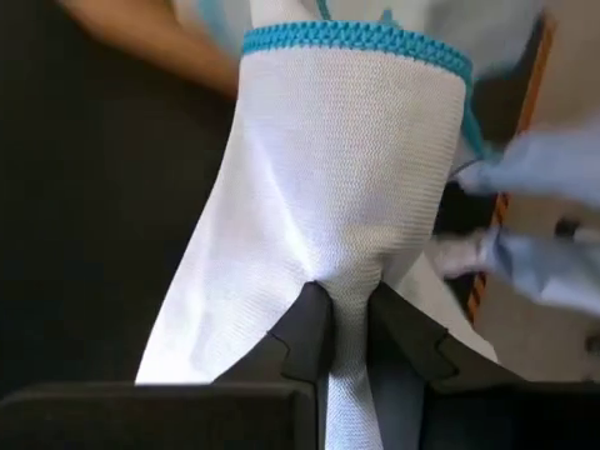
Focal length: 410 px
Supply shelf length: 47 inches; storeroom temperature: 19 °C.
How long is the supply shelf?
The supply shelf is 47 inches long.
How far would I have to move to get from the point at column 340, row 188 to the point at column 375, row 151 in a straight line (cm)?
Around 1.1 cm
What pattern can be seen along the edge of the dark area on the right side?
It has a slanted orange and black striped pattern.
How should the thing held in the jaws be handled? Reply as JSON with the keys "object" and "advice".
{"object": "white cloth", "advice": "Grip it firmly enough that it does not slip, and move it slowly so the fabric does not snag or bunch up."}
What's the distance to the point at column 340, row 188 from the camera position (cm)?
Around 9.3 cm
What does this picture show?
Black gripper jaws are pinching a white cloth with teal stitched trim, with a dark surface and blurry pale blue shapes behind it.
